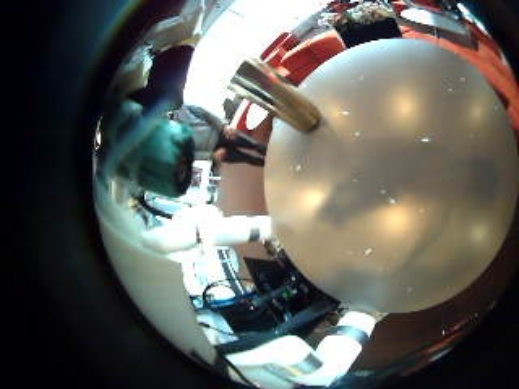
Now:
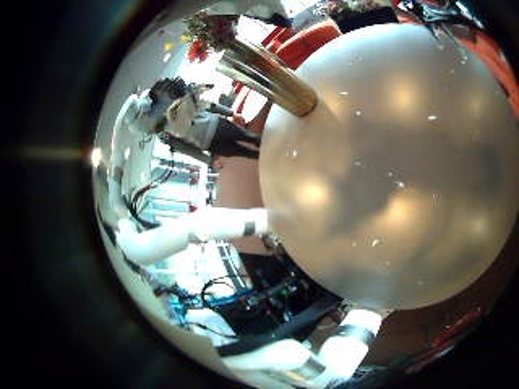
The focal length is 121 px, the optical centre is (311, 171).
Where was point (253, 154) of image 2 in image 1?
[255, 161]
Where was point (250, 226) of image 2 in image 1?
[255, 232]
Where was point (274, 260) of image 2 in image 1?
[276, 264]
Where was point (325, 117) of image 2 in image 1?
[327, 134]
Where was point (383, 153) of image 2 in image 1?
[379, 170]
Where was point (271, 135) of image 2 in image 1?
[276, 149]
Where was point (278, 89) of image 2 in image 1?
[281, 106]
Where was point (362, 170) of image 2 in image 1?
[360, 186]
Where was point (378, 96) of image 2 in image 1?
[377, 115]
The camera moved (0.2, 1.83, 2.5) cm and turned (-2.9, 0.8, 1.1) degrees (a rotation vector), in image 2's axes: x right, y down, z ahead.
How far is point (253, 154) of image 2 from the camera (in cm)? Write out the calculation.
Match in image 1: (255, 161)
Lens distortion: small
With the camera's turn undone = (255, 161) rotated by (2.9, -0.8, -1.1) degrees = (252, 156)
Shift in y = 156 - 154 = 2 px, too small to triangulate
Depth: about 134.1 cm
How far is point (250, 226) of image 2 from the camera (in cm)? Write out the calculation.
Match in image 1: (255, 232)
Lens distortion: too large to triangulate
Depth: about 34.6 cm
